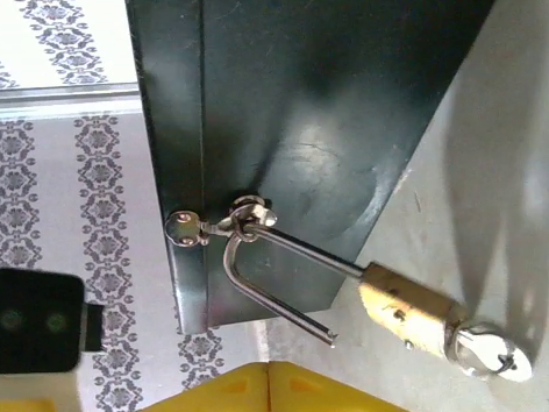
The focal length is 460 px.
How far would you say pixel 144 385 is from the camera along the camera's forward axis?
2.331 feet

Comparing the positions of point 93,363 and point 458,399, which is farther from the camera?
point 93,363

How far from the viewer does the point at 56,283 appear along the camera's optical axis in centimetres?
18.6

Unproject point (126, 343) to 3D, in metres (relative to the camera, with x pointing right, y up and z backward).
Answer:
(-0.236, -0.219, -0.716)

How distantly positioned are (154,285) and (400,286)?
0.664m

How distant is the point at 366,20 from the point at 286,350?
0.338 metres

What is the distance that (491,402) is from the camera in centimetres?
12.8

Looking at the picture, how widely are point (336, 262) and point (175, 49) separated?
0.077m

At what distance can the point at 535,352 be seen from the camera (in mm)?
110

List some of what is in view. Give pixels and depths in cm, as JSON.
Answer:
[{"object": "shackle", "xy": [291, 244], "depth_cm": 15.2}, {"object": "latch", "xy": [241, 219], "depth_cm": 15.7}, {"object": "box", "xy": [333, 69], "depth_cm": 11.8}, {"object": "padlock", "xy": [408, 306], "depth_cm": 12.1}]

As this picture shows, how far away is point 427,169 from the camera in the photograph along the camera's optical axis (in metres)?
0.149

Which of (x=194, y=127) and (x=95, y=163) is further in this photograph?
(x=95, y=163)

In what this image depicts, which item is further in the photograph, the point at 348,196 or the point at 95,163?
the point at 95,163

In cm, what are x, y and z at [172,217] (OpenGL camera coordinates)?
(-3.4, -0.4, -15.3)

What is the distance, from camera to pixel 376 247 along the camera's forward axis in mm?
193

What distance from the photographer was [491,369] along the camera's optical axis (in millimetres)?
124

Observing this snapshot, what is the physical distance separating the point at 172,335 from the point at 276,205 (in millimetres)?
626

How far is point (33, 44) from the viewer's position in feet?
1.982
